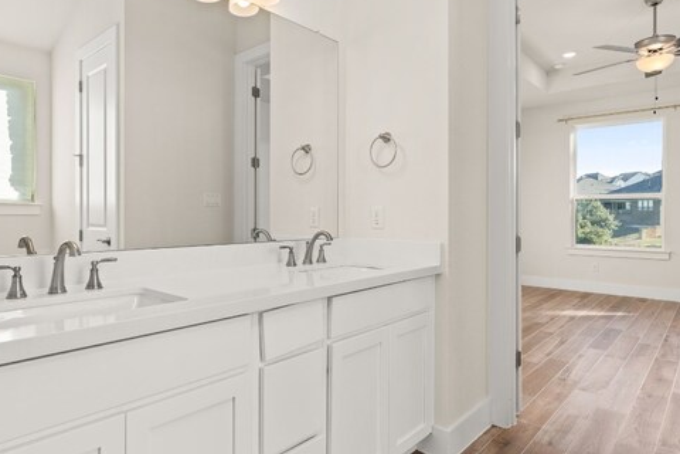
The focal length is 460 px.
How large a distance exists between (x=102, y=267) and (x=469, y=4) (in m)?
1.95

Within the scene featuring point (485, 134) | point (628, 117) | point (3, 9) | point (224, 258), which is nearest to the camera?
point (3, 9)

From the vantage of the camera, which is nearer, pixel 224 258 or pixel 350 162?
pixel 224 258

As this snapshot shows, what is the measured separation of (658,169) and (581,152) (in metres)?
0.88

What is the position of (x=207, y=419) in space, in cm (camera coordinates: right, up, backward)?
(-33, -48, -114)

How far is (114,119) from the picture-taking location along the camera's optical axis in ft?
5.05

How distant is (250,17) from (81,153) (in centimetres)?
98

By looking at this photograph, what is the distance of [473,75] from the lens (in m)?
2.25

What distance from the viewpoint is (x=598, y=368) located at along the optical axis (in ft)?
11.2

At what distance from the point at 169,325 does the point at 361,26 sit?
185 centimetres

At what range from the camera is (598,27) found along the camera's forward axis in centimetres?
449

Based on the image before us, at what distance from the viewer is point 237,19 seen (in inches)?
76.3

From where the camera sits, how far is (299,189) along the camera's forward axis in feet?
7.38

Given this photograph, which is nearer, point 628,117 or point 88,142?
point 88,142

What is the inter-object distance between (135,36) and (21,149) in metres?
0.59

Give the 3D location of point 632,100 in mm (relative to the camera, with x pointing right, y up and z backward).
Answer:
(3599, 1580, -6040)

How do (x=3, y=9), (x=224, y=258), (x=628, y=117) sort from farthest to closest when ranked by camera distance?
(x=628, y=117) → (x=224, y=258) → (x=3, y=9)

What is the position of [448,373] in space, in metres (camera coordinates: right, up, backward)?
(0.47, -0.64, -2.10)

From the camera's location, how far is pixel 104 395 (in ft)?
3.07

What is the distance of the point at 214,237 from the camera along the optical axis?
1867 millimetres

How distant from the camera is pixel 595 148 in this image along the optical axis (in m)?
6.42

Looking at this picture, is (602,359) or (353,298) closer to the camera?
(353,298)

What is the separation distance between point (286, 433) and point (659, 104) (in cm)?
632
